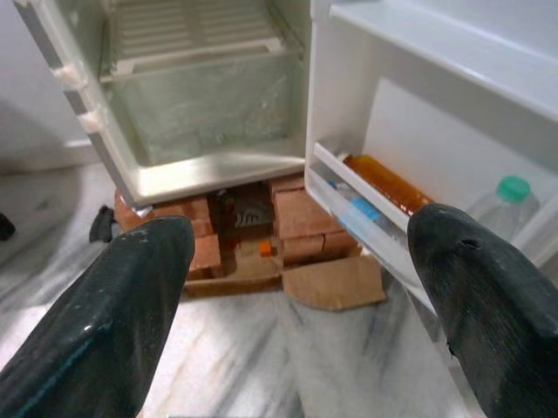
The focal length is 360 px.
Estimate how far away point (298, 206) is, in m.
0.81
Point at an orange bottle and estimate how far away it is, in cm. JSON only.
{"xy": [389, 185], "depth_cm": 57.7}
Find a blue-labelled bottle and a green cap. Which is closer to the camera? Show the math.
Blue-labelled bottle: at (358, 210), depth ~ 55.8 cm
Green cap: at (505, 195), depth ~ 40.0 cm
Depths: 40.0 < 55.8
Answer: green cap
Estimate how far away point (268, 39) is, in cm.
66.4
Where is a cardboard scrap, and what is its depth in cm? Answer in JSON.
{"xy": [331, 283], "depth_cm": 83.2}
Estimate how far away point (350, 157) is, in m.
0.64
